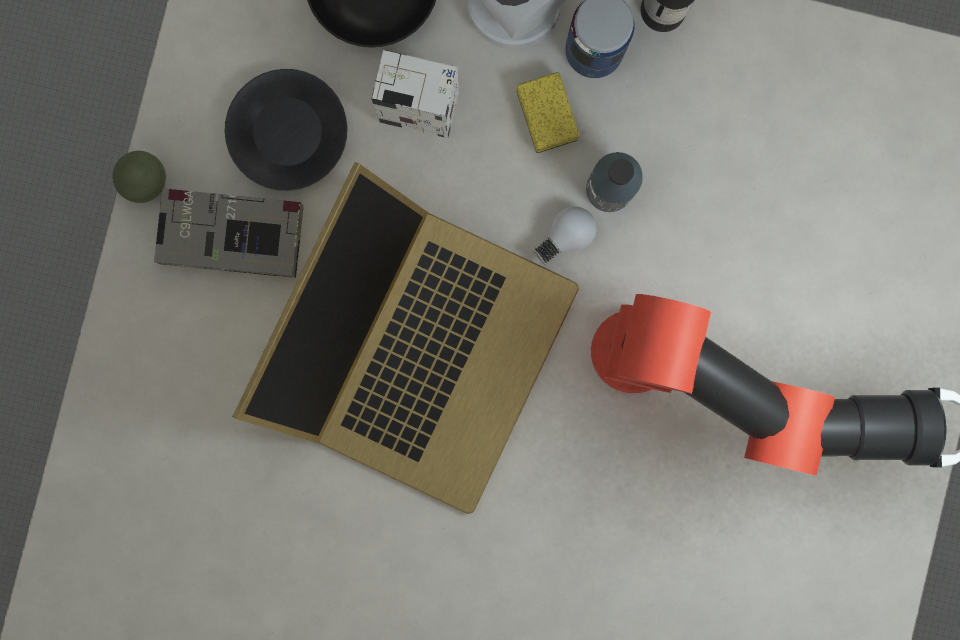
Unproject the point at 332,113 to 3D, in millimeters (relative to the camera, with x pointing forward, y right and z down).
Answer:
(1870, -191, -268)

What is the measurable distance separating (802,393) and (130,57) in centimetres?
145.8

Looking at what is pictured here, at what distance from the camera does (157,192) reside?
6.028 feet

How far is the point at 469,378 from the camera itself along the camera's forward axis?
185.6cm

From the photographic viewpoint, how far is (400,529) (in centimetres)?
185.9

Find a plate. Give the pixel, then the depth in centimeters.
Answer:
(286, 129), 187.8 centimeters

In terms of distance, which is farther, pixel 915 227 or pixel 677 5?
pixel 915 227

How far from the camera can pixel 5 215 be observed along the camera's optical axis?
250.5 centimetres

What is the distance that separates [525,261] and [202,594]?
0.597 metres

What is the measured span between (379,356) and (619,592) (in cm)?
43.3

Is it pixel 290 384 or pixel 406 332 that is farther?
pixel 406 332

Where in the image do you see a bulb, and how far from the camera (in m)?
(568, 233), 1.823 m

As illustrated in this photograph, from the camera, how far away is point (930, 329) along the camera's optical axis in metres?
1.873

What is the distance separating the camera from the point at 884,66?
1888mm

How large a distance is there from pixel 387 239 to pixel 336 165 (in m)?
0.146

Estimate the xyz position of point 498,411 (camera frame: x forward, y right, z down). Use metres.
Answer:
(1.854, 0.024, 0.118)

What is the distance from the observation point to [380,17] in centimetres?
188.4

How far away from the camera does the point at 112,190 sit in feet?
8.228
